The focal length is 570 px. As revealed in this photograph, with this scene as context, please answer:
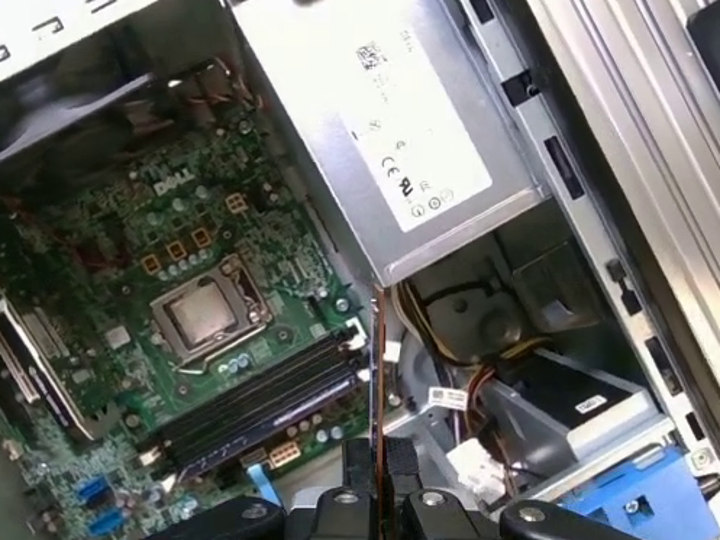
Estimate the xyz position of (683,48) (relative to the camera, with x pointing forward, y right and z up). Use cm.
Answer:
(41.3, 22.6, 15.5)

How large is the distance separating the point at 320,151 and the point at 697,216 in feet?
1.029

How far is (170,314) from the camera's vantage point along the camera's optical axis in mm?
362

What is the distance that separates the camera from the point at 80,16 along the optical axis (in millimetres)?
208

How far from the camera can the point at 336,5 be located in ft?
0.760

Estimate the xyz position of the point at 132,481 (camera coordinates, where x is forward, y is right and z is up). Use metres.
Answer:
(0.367, -0.151, -0.140)

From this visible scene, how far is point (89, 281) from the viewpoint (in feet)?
1.185

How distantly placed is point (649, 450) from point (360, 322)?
18.1 cm

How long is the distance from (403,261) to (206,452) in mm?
208

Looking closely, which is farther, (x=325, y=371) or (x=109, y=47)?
(x=325, y=371)

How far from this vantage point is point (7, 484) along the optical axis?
0.345m

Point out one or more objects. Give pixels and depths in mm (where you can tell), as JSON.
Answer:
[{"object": "CPU socket", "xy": [204, 314], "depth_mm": 364}, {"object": "ram", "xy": [377, 378]}]

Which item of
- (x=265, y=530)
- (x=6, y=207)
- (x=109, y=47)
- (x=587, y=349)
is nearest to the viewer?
(x=265, y=530)

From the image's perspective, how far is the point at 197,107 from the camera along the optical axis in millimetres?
336

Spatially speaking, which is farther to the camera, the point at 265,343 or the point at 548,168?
the point at 265,343

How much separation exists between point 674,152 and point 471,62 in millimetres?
249

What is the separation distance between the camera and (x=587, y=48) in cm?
39.9

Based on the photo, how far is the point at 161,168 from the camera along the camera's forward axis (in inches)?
14.34
